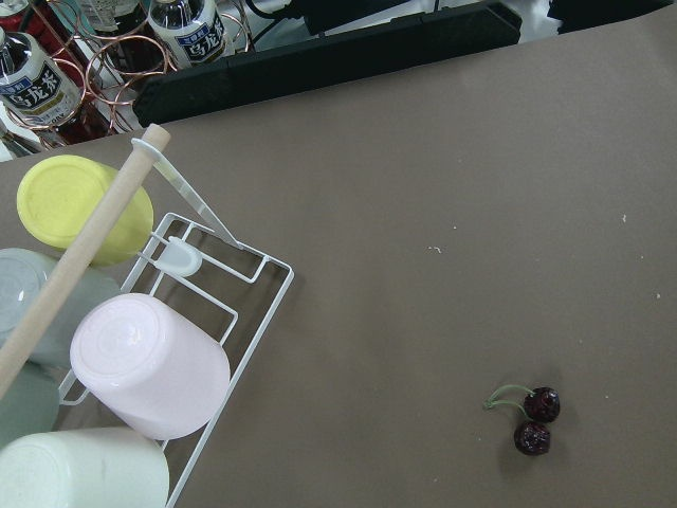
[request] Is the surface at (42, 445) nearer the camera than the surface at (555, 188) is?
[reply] Yes
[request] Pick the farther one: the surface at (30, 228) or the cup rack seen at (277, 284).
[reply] cup rack seen at (277, 284)
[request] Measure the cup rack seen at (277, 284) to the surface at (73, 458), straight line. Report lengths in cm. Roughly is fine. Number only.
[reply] 21
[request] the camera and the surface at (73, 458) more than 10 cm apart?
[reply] Yes
